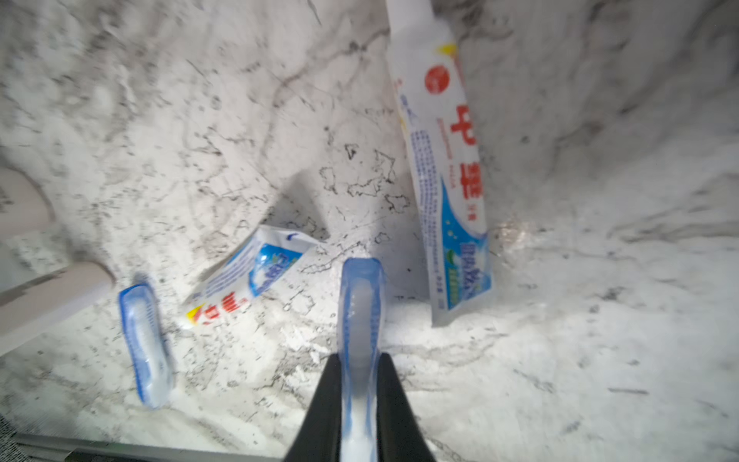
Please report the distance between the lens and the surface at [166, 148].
128 mm
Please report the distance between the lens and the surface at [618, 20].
69 mm
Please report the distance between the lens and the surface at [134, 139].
132 mm
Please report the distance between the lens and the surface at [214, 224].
135 mm
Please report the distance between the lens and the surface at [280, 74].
100 mm
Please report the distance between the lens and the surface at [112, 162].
142 mm
